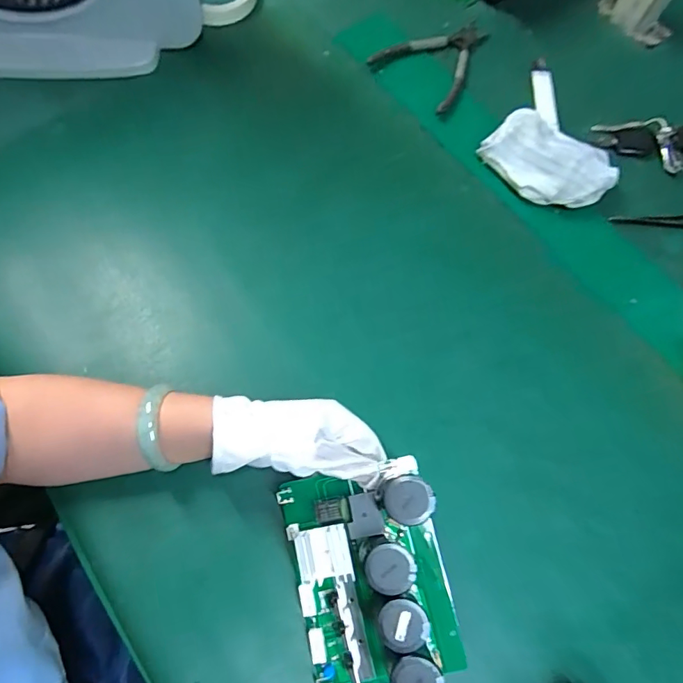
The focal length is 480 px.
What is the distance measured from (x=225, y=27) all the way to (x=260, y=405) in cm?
50.2

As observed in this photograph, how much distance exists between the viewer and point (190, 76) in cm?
59.5

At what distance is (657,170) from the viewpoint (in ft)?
1.903

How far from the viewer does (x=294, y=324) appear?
0.477 meters

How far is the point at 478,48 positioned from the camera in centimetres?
63.5

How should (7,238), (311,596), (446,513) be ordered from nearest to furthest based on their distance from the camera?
(311,596) → (446,513) → (7,238)

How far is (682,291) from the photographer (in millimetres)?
520

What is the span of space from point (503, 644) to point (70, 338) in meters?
0.464

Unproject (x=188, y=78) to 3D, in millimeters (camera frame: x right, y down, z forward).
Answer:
(-184, -304, 593)

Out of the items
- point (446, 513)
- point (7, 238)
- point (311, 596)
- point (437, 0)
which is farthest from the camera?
point (437, 0)

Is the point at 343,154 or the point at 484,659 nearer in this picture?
the point at 484,659

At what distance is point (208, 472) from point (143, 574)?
9.7 centimetres

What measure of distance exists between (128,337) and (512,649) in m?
0.428

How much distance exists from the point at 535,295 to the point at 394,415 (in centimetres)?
18.3

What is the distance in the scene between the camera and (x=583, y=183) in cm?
52.4

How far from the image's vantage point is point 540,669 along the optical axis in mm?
357

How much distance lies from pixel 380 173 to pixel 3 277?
0.402 m

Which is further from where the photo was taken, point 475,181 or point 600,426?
point 475,181

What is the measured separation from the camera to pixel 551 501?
0.423 metres

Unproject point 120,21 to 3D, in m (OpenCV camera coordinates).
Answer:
(-0.240, -0.338, 0.540)

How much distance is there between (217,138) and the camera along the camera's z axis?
1.832ft

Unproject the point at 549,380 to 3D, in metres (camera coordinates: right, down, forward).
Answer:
(0.191, 0.040, 0.466)

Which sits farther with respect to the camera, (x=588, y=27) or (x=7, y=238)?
(x=588, y=27)
